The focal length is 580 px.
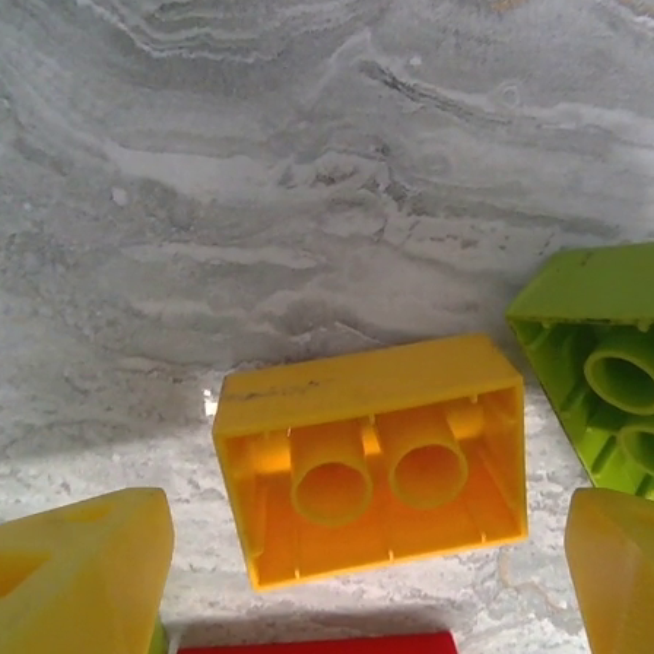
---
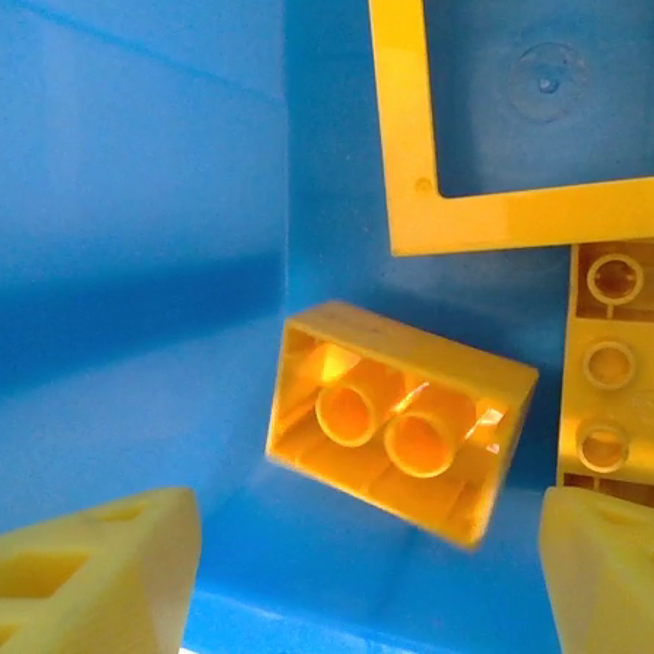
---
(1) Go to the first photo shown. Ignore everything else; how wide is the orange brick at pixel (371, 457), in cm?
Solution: 4.7 cm
